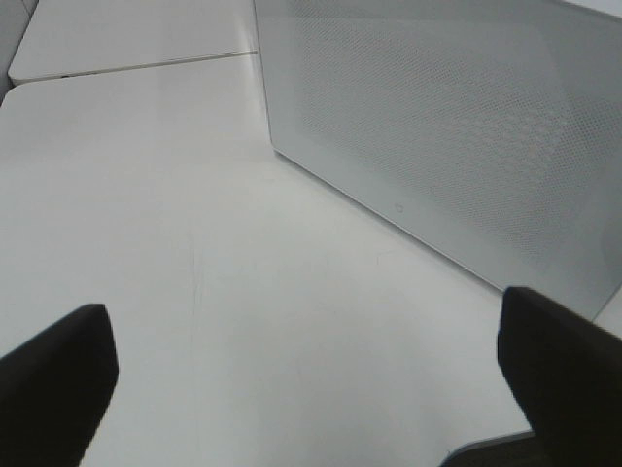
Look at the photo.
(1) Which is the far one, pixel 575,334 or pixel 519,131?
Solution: My answer is pixel 519,131.
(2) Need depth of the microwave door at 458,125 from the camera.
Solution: That's 0.331 m.
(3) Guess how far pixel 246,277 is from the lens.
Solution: Close to 0.440 m.
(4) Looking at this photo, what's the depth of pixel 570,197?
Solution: Roughly 0.302 m from the viewpoint.
